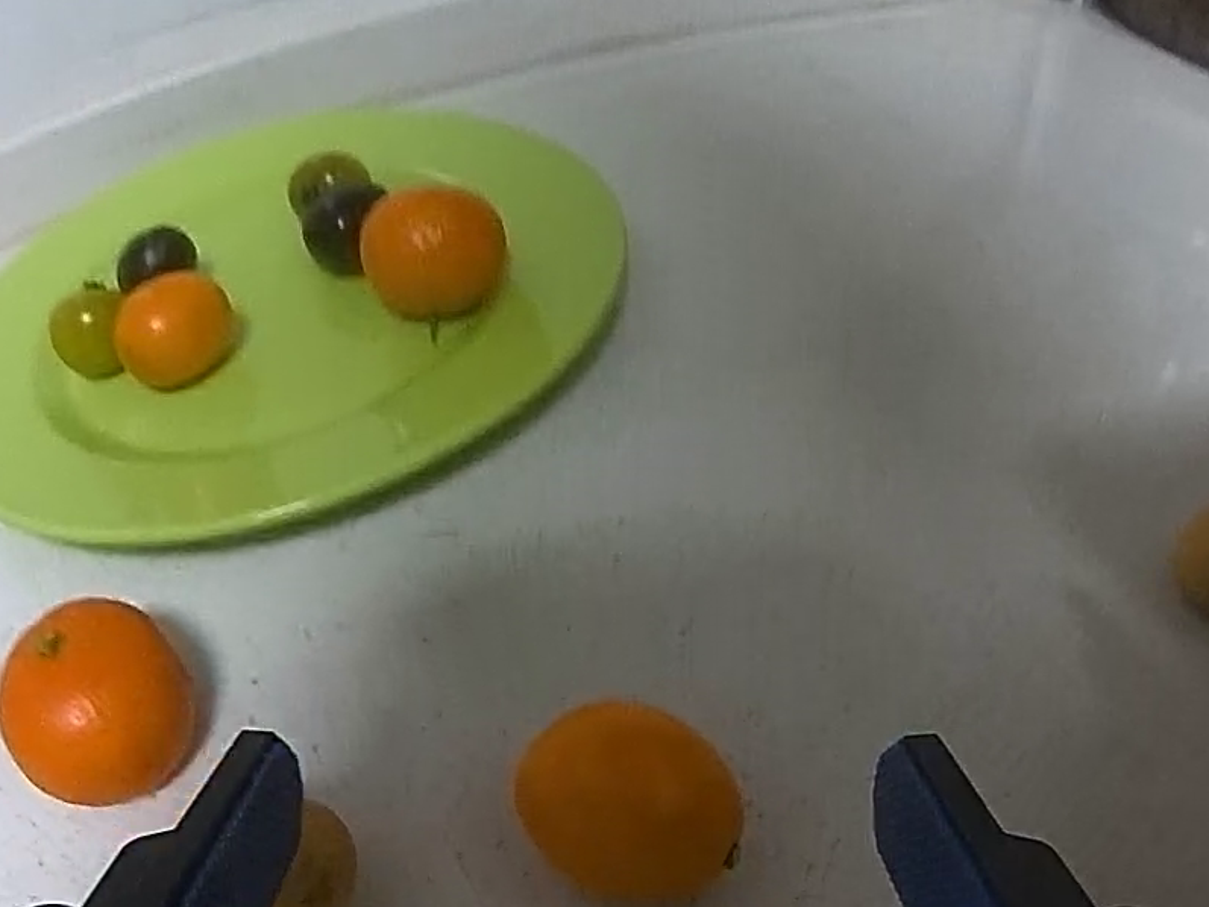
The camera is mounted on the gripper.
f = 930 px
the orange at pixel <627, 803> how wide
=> 3.5cm
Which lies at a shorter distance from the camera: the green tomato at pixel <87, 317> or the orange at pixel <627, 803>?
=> the orange
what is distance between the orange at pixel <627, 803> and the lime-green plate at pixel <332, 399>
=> 14.5cm
